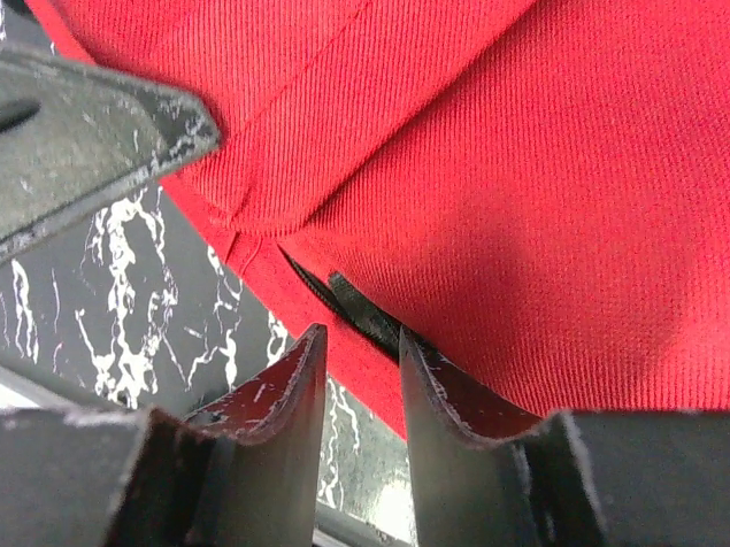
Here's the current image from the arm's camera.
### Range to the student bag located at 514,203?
0.133 m.

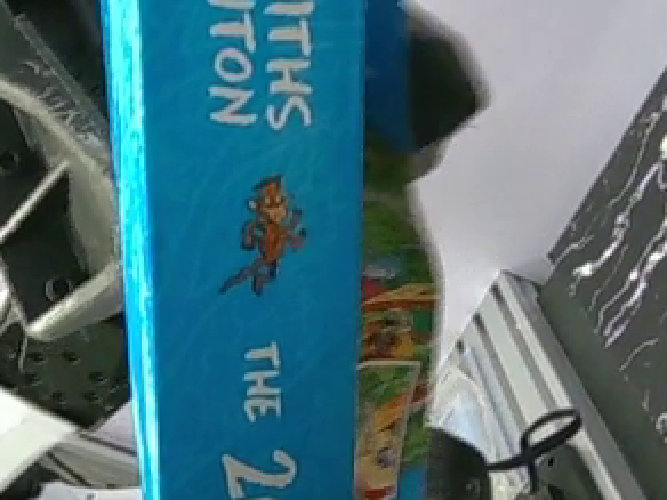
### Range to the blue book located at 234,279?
0.080 m.

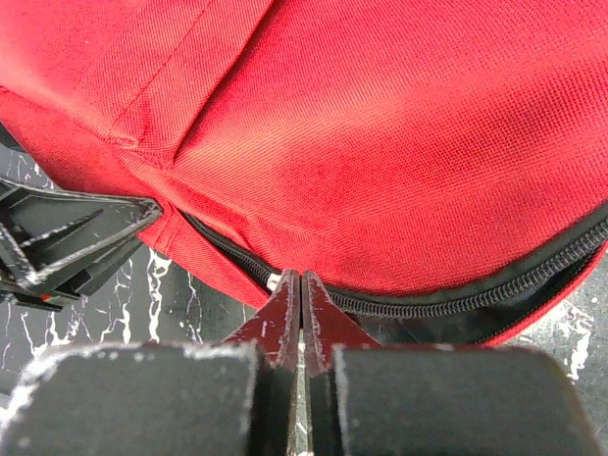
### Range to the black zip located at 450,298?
0.170 m.

